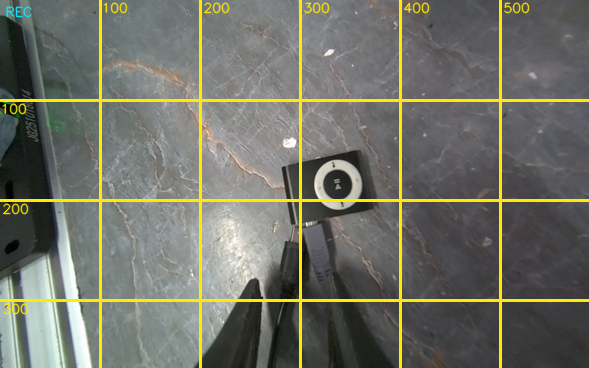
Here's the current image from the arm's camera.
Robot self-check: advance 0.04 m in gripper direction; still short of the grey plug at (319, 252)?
No

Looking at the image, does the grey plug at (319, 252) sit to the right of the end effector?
Yes

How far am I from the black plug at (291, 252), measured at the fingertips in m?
Roughly 0.018 m.

